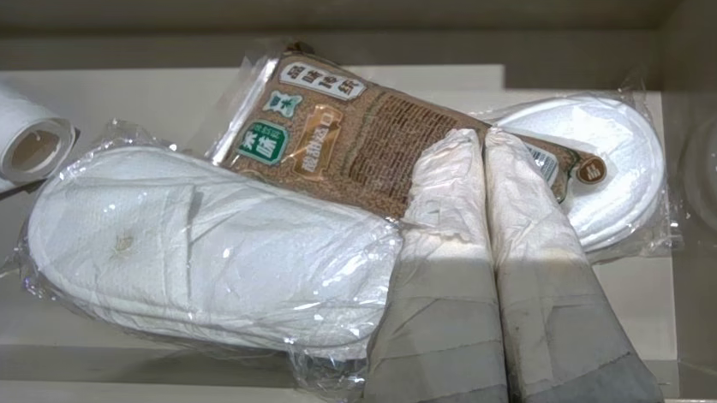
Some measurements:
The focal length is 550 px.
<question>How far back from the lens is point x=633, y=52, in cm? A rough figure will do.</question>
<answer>Close to 42 centimeters.</answer>
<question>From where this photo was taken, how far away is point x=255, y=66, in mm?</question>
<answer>476 millimeters, roughly.</answer>
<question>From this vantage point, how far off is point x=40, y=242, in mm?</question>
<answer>Somewhere near 391 millimeters.</answer>
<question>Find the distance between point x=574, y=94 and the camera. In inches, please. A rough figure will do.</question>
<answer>I'd estimate 17 inches.</answer>
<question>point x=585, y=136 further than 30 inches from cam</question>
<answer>No.</answer>
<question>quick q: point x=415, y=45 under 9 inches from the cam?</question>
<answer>No.</answer>
